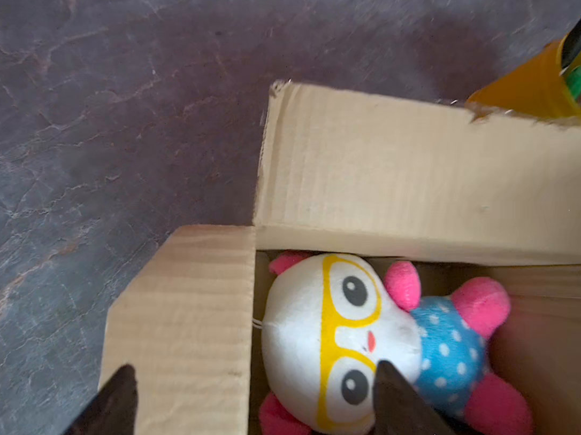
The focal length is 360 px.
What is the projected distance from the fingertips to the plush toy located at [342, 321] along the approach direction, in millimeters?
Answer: Roughly 119 millimeters ahead of the tips.
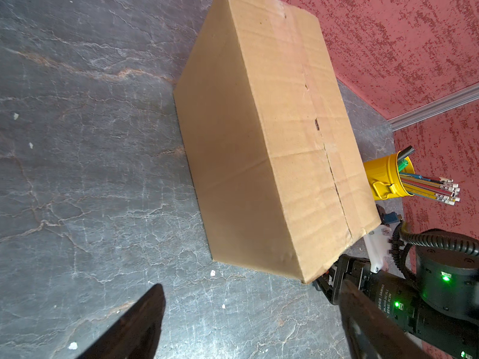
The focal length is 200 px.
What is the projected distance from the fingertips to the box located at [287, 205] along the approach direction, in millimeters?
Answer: Roughly 62 millimeters ahead of the tips.
